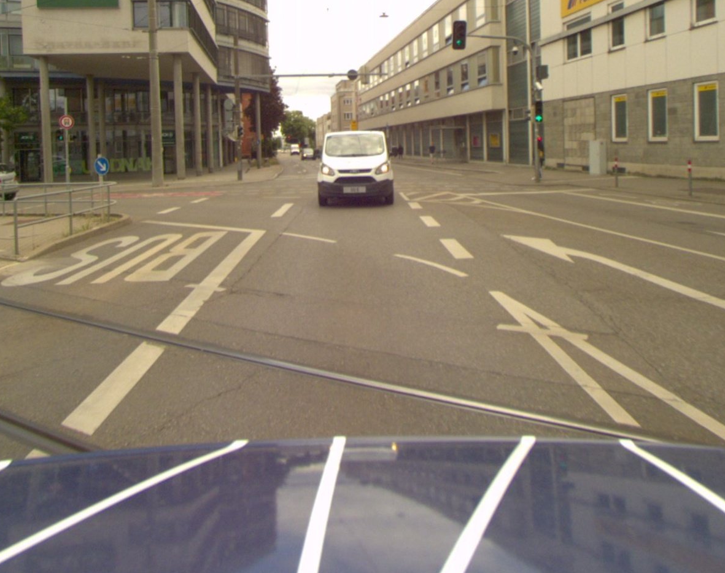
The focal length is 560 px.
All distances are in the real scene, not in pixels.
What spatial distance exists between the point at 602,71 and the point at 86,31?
24.8 metres

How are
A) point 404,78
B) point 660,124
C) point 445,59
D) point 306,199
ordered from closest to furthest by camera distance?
1. point 306,199
2. point 660,124
3. point 445,59
4. point 404,78

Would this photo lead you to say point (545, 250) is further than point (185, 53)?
No

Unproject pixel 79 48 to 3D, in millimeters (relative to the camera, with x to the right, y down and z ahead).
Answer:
(-14498, -11933, 25996)

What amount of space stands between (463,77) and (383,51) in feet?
95.8

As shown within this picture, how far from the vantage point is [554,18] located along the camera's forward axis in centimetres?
2562

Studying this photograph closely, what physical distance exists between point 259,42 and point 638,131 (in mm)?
35180

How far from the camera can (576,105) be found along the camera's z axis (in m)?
25.0

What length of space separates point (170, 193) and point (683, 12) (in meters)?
20.3

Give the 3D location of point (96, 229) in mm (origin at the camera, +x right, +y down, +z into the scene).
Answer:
(-5888, -1238, 12138)

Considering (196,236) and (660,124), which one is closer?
(196,236)

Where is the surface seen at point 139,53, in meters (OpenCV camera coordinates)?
(-11.57, -11.80, 26.48)

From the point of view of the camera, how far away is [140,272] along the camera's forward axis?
7990 millimetres

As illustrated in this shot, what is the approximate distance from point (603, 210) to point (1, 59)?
37.1 metres

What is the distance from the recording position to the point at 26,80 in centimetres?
3491

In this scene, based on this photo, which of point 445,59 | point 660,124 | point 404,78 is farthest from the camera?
point 404,78

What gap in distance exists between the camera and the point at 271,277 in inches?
292

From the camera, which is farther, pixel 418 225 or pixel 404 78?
pixel 404 78

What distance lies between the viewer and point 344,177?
45.0 ft

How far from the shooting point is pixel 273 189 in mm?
22858

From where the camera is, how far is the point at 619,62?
21.4 metres

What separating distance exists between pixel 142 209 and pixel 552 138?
66.5ft

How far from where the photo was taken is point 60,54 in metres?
25.9
